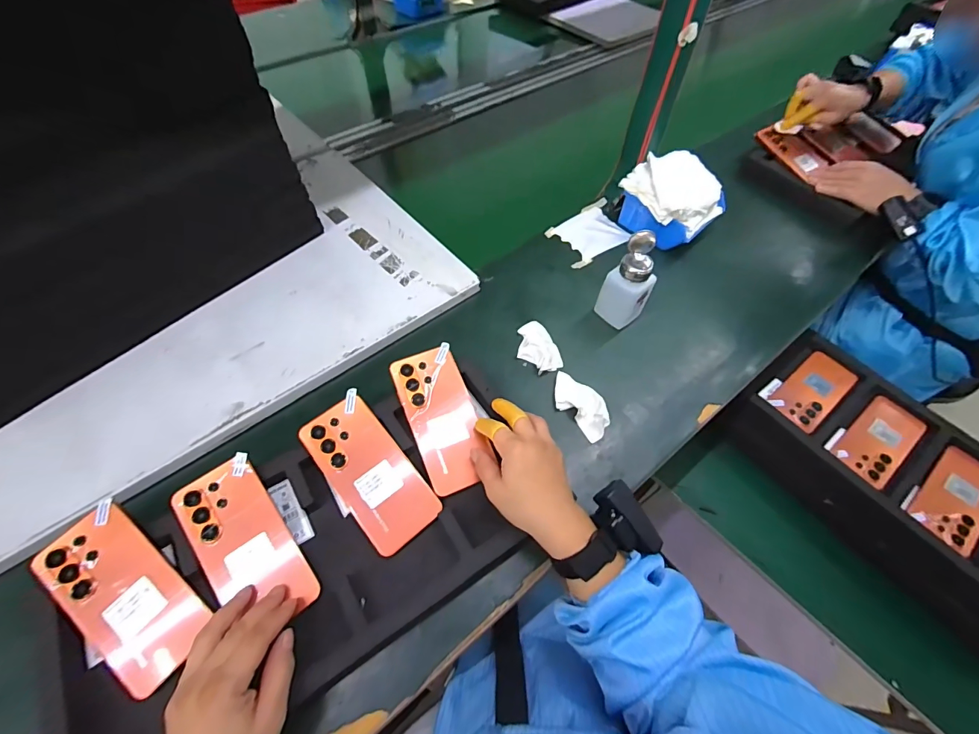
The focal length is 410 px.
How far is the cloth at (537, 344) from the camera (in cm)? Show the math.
Opposite edges: (524, 324), (553, 371)
Actual size parallel to the image plane ≈ 7.6 cm
Apparent size = √((553 − 524)² + (371 − 324)²) = 55 px
Depth = focal length × actual size ÷ apparent size = 410 × 7.6 ÷ 55 = 56.7 cm
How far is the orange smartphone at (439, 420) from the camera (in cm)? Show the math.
Opposite edges: (418, 353), (468, 487)
Actual size parallel to the image plane ≈ 16.8 cm
Apparent size = √((468 − 418)² + (487 − 353)²) = 143 px
Depth = focal length × actual size ÷ apparent size = 410 × 16.8 ÷ 143 = 48.2 cm
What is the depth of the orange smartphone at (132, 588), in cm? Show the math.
Opposite edges: (67, 530), (180, 665)
Actual size parallel to the image plane ≈ 15.9 cm
Apparent size = √((180 − 67)² + (665 − 530)²) = 176 px
Depth = focal length × actual size ÷ apparent size = 410 × 15.9 ÷ 176 = 37.0 cm
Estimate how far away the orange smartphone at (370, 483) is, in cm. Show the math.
Opposite edges: (323, 413), (416, 536)
Actual size parallel to the image plane ≈ 16.6 cm
Apparent size = √((416 − 323)² + (536 − 413)²) = 154 px
Depth = focal length × actual size ÷ apparent size = 410 × 16.6 ÷ 154 = 44.2 cm
